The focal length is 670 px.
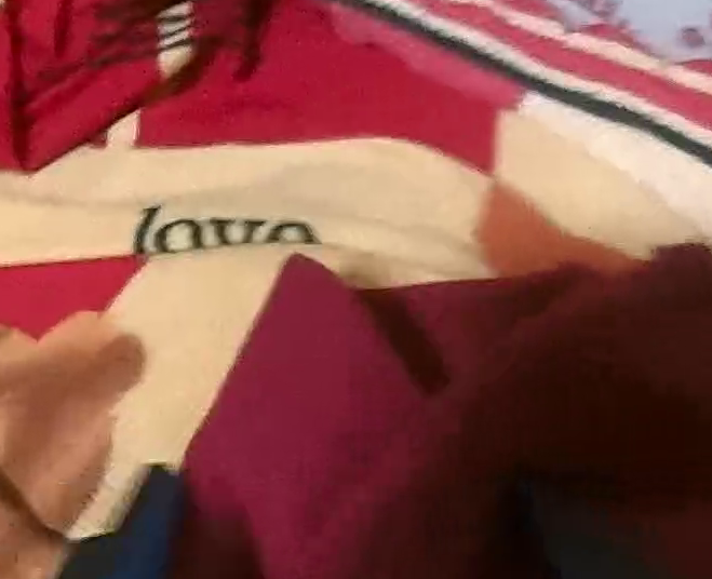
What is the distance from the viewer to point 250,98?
0.222m

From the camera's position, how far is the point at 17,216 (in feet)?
0.662

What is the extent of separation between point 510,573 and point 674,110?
0.520 feet

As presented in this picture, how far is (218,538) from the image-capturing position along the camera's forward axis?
10.4 cm

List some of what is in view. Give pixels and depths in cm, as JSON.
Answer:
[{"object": "maroon garment", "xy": [483, 539], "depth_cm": 9.6}]

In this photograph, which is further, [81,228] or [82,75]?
[82,75]

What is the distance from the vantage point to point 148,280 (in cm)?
17.1

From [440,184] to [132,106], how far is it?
118 mm

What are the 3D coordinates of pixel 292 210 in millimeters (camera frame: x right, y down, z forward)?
(-17, -21, 177)

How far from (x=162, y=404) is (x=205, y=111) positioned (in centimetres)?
11.7

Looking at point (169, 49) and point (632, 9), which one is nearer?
point (632, 9)

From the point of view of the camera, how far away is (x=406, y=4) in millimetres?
215

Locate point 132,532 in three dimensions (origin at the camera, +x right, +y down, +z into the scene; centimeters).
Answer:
(-3.3, 3.5, 8.9)

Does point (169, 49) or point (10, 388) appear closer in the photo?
point (10, 388)

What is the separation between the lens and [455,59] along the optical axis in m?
0.211

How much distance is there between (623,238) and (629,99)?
51 mm

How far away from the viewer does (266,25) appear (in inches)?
9.47

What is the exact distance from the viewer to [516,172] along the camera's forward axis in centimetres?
18.9
